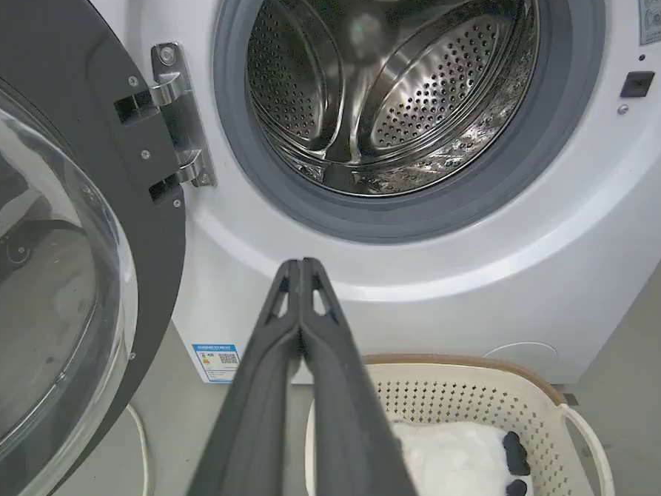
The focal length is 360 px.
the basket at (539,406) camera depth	471 mm.
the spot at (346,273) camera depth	467 mm.
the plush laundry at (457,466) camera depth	417 mm.
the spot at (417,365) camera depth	507 mm.
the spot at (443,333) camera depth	508 mm.
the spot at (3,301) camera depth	246 mm.
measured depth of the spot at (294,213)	415 mm.
